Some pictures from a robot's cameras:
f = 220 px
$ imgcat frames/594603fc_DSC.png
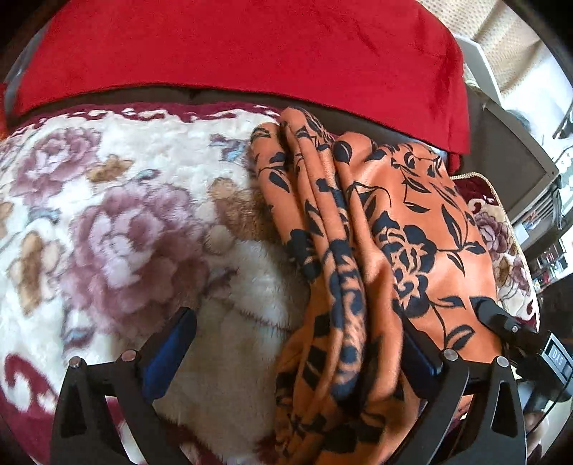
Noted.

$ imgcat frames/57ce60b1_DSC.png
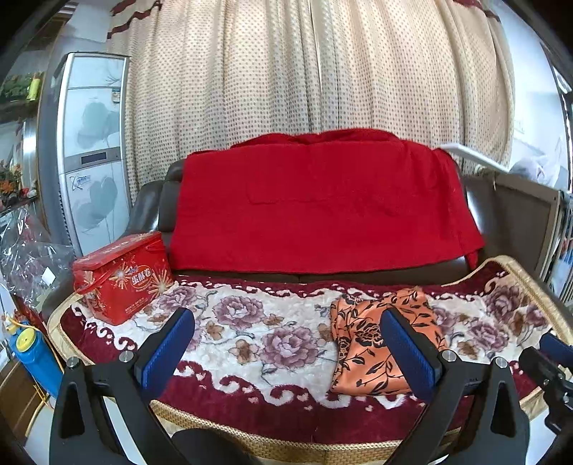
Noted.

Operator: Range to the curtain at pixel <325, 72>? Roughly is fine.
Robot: Approx. 779 mm
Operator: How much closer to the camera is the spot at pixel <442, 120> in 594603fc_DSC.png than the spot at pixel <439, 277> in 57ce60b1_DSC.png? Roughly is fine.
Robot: 233 mm
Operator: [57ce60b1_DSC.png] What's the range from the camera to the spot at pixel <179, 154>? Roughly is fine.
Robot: Approx. 1050 mm
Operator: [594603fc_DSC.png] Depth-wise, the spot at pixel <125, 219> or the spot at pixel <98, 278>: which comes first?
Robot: The spot at pixel <98, 278>
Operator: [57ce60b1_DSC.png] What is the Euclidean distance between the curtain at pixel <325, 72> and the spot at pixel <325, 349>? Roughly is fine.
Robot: Approx. 1096 mm
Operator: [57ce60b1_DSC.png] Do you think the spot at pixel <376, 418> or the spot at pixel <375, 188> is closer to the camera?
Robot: The spot at pixel <376, 418>
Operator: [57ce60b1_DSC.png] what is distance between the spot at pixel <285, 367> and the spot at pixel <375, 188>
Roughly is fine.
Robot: Approx. 639 mm
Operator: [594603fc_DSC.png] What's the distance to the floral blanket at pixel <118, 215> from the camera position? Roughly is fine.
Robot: Approx. 135 mm
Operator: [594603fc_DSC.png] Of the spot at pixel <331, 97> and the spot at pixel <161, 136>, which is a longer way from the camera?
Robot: The spot at pixel <331, 97>
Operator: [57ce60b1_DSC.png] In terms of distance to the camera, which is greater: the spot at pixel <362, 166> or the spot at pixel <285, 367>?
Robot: The spot at pixel <362, 166>
